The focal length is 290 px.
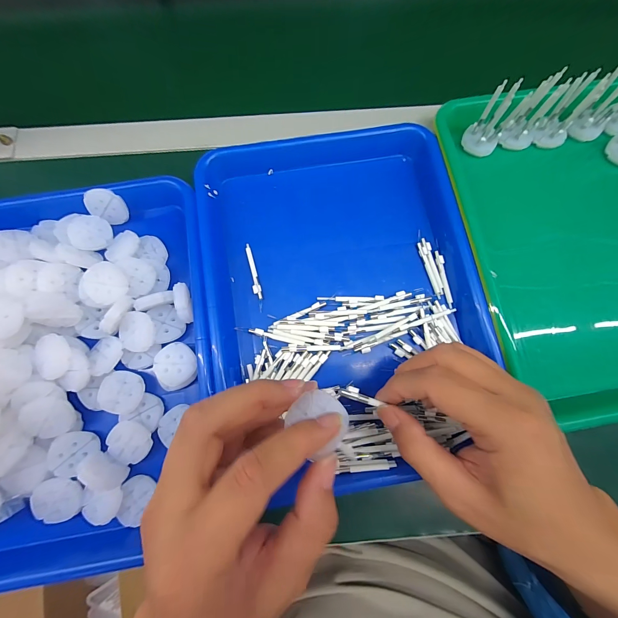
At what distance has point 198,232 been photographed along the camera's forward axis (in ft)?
0.920

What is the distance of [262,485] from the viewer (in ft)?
0.419

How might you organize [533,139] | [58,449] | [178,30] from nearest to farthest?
[58,449] → [533,139] → [178,30]

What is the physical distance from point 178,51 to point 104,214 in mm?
1246

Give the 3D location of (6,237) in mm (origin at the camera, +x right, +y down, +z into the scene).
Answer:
(-284, -67, 274)

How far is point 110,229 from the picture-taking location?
29.8 cm

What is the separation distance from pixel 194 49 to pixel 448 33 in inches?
41.59

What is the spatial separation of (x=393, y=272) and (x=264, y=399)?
0.199 m

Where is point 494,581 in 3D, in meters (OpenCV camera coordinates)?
(0.183, 0.269, 0.288)

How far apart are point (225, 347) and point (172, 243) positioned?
0.410 ft

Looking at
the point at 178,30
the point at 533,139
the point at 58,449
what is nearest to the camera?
the point at 58,449

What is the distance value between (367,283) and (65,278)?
0.280m

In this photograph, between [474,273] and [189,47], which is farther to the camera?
[189,47]

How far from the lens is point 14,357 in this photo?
0.242 m

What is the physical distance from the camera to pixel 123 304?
26.0 cm

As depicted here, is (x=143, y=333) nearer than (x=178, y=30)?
Yes

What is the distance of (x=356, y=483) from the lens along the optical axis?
235mm

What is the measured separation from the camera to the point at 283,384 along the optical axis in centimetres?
15.9

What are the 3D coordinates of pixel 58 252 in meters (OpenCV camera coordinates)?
(-0.225, -0.051, 0.263)

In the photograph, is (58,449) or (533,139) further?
(533,139)

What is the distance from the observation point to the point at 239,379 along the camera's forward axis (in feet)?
0.902

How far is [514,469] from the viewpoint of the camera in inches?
6.18

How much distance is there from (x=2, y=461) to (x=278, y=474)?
25.0 cm
